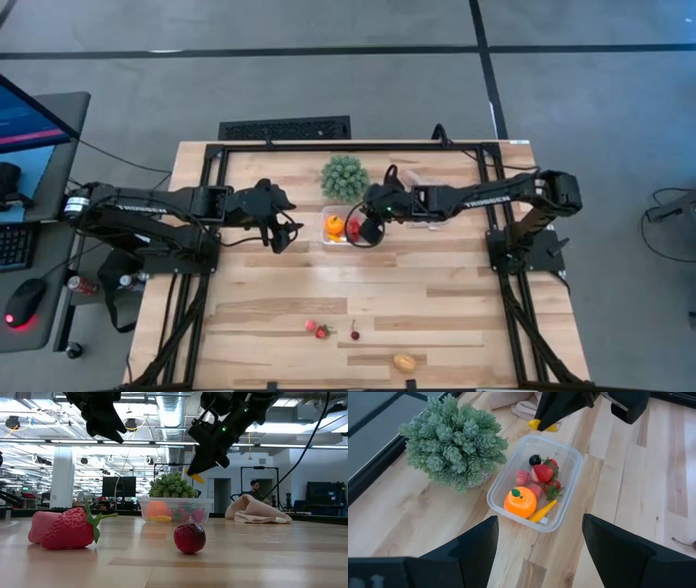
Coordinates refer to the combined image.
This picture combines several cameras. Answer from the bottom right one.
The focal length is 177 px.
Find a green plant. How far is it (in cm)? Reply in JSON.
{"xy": [452, 440], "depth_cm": 23.9}
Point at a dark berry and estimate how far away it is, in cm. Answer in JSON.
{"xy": [535, 460], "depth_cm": 35.4}
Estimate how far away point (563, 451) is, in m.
0.36
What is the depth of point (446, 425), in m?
0.23
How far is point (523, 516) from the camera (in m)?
0.29
